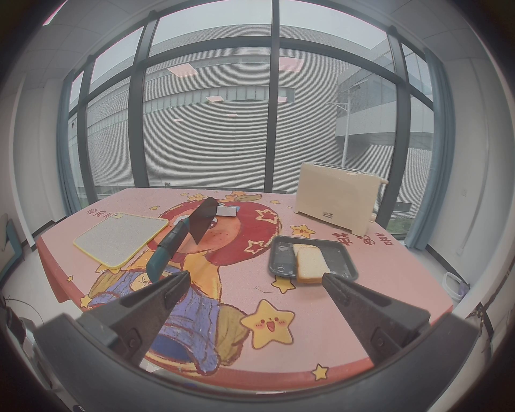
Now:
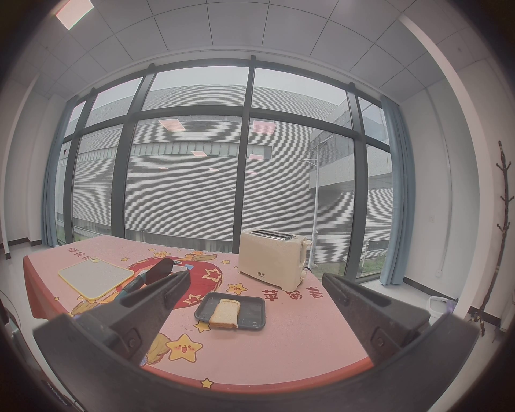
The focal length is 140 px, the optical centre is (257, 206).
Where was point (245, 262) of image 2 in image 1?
[306, 199]
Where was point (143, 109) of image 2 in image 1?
[149, 55]
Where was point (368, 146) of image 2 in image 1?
[411, 97]
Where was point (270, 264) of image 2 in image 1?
[342, 202]
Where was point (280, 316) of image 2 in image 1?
[364, 263]
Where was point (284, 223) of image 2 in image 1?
hidden
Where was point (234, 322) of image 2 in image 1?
[330, 273]
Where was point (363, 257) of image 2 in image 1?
[392, 214]
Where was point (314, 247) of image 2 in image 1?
hidden
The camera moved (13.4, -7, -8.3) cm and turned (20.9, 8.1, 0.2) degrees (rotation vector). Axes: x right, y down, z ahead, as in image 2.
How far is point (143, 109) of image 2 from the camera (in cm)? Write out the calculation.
In image 1: (149, 55)
Lens distortion: too large to triangulate
Estimated depth ≈ 129.3 cm
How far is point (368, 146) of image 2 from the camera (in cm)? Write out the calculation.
In image 1: (411, 97)
Lens distortion: too large to triangulate
Estimated depth ≈ 154.6 cm
